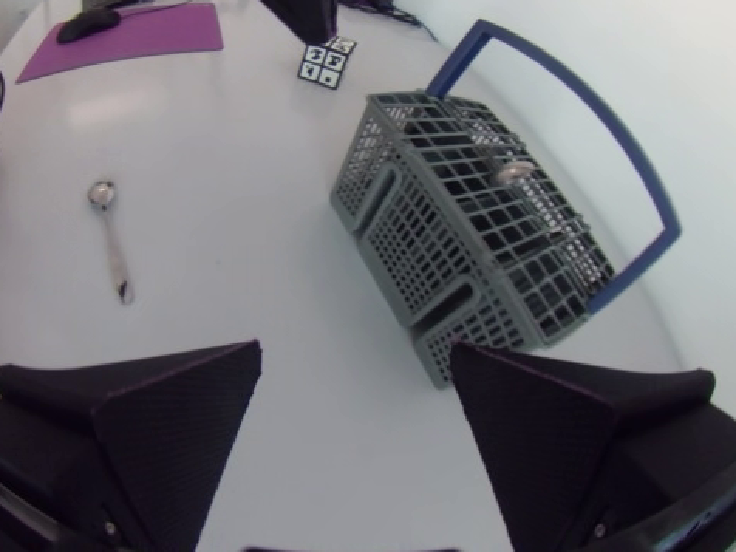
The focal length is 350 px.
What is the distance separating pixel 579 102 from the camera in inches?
20.94

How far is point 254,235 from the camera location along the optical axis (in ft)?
0.937

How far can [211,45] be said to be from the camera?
0.414 metres

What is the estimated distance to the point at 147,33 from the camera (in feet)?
1.274

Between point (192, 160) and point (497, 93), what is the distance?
665mm

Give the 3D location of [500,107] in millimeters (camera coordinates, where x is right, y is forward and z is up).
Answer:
(277, 633, 346)

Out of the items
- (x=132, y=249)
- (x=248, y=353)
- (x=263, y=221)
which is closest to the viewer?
(x=248, y=353)

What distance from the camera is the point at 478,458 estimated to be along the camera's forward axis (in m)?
0.255

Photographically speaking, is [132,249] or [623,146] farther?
[132,249]

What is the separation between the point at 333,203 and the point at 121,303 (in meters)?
0.209

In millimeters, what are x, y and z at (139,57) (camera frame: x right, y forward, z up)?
(-327, 353, 309)

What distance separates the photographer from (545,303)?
194 millimetres

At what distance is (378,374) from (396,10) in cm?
93.1

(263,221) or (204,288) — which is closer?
(204,288)

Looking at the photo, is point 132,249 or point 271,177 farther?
point 271,177

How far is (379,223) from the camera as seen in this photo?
0.905 ft

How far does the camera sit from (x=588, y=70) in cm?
48.7

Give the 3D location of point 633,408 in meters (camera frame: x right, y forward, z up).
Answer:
(0.040, 0.039, -0.021)

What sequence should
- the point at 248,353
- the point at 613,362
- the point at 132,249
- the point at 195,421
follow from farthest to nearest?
1. the point at 613,362
2. the point at 132,249
3. the point at 248,353
4. the point at 195,421

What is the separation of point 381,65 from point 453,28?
351 mm

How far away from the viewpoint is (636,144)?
154 mm

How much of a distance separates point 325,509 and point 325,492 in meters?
0.013

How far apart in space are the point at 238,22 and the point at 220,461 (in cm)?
67.6
